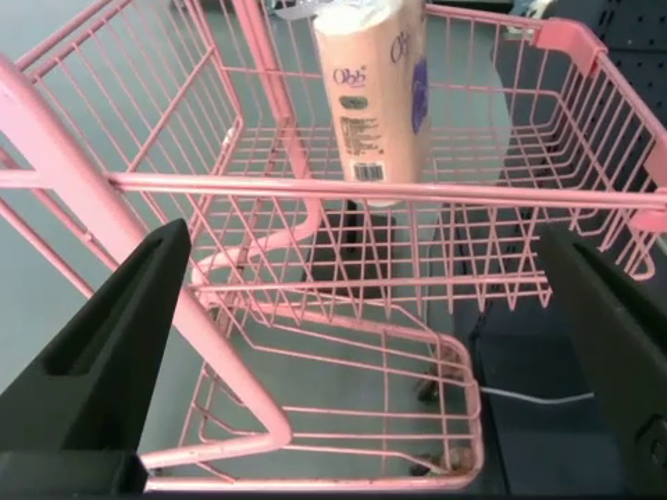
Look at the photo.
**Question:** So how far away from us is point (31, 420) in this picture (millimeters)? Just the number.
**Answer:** 69

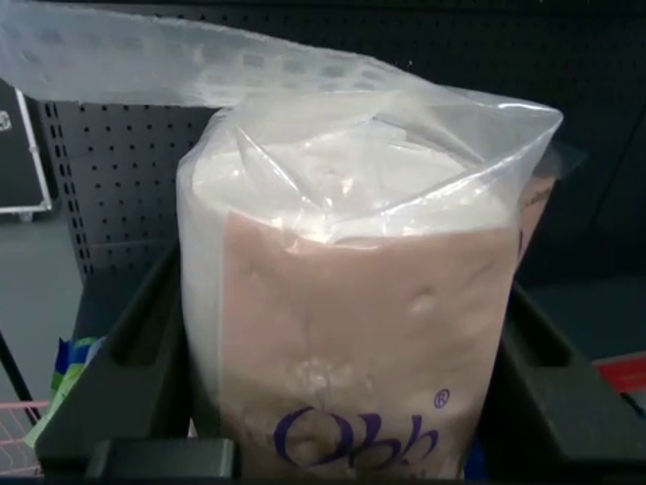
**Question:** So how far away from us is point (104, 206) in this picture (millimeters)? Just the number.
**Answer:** 571

